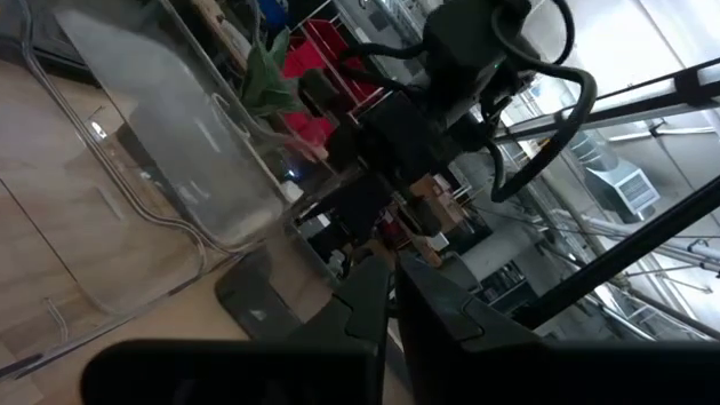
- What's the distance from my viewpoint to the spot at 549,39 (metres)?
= 3.21
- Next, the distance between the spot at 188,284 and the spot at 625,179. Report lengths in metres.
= 3.59
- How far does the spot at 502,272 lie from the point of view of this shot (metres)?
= 4.09
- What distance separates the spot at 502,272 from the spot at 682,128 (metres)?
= 2.12
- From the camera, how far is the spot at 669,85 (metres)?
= 1.60
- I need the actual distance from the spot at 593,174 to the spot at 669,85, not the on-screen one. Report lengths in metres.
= 1.79
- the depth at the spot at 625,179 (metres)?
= 3.06
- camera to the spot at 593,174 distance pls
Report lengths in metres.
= 3.22
